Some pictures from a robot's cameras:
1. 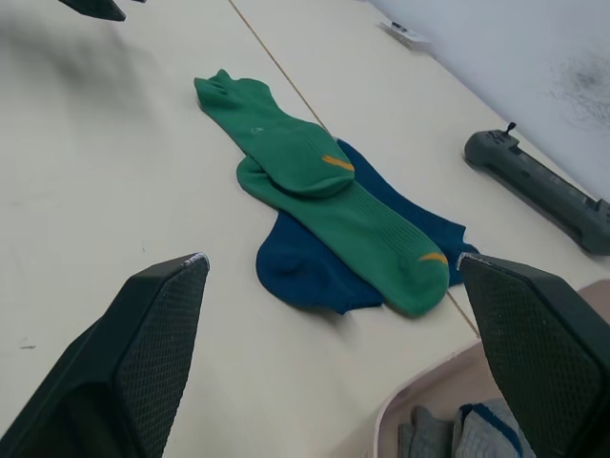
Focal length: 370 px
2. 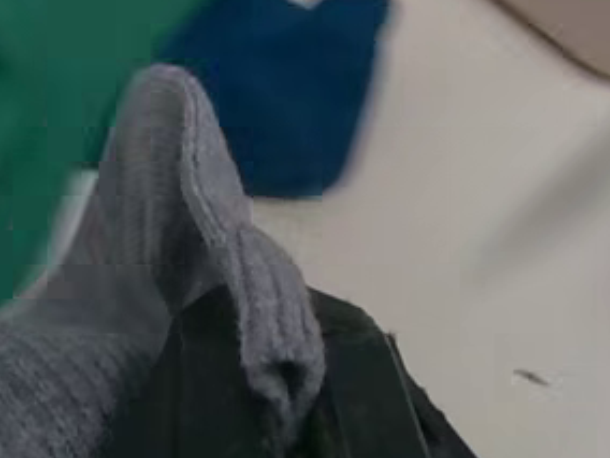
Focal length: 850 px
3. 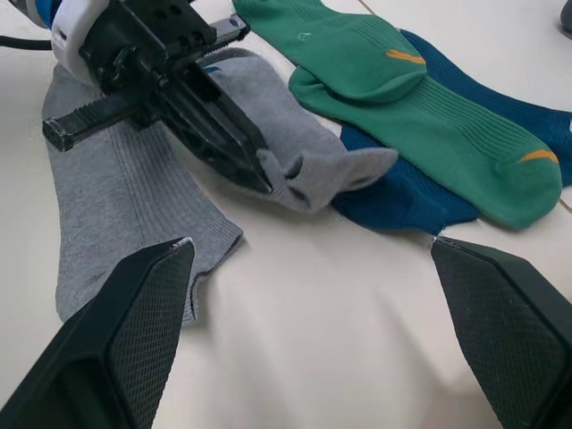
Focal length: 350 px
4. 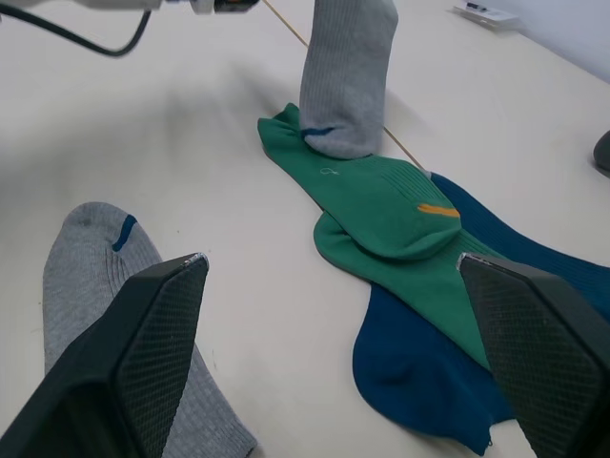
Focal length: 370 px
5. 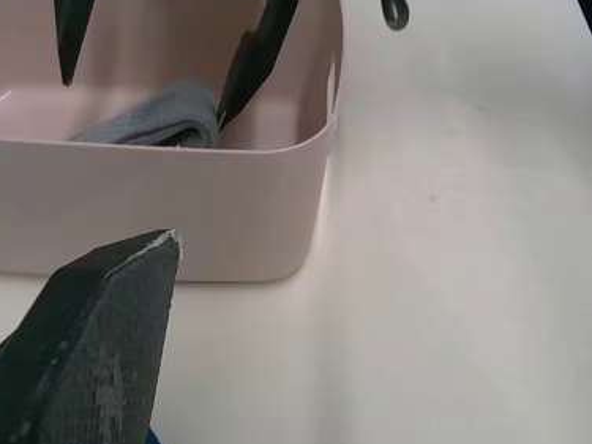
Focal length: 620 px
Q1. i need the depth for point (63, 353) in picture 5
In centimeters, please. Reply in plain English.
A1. 6.3 cm.

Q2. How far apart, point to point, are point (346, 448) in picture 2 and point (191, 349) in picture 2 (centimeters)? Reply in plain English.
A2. About 1.5 cm apart.

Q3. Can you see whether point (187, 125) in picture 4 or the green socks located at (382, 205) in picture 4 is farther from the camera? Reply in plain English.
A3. Point (187, 125) in picture 4, I'd say.

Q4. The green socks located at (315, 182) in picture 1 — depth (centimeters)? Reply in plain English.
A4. Roughly 33.1 cm.

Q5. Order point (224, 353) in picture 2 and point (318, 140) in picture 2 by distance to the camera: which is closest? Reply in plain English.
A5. Going with point (224, 353) in picture 2.

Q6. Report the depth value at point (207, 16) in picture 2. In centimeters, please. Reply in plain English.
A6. Its depth is about 27.0 cm.

